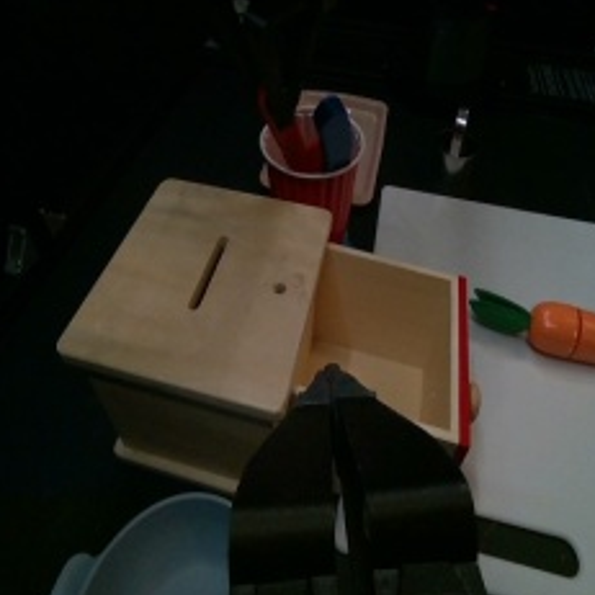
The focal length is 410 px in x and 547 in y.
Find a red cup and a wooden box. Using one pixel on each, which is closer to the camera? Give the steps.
Red cup: pixel (333, 189), depth ~ 34.0 cm
Wooden box: pixel (199, 333), depth ~ 25.8 cm
Compare the depths: 25.8 < 34.0
Answer: wooden box
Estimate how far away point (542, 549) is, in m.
0.30
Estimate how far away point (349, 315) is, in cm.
35.0
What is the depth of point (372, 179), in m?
0.53
